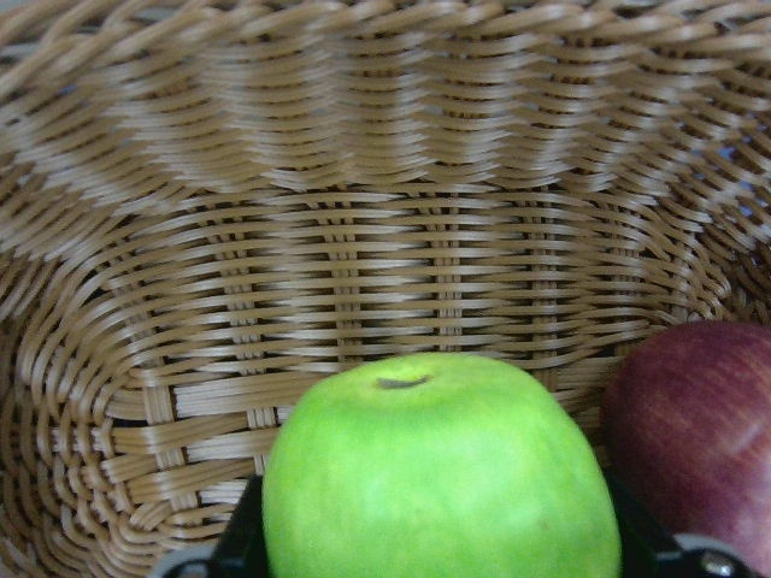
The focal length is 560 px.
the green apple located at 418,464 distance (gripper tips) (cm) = 5
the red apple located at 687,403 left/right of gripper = right
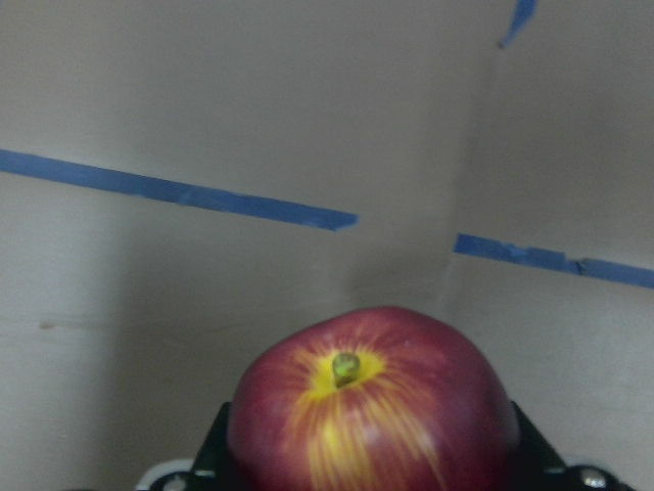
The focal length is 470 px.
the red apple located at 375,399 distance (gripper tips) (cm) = 5
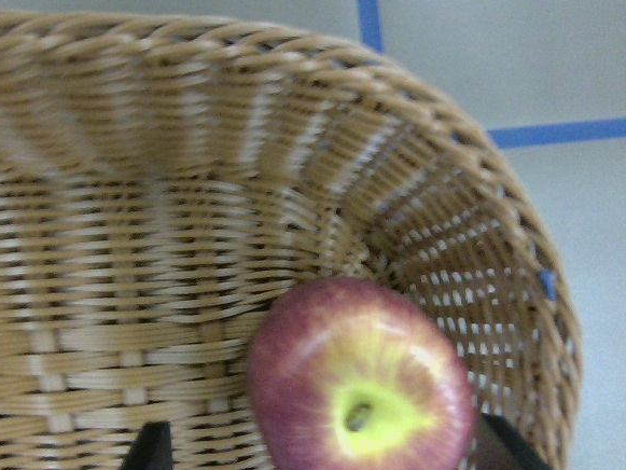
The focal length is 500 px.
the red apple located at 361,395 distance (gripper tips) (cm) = 2
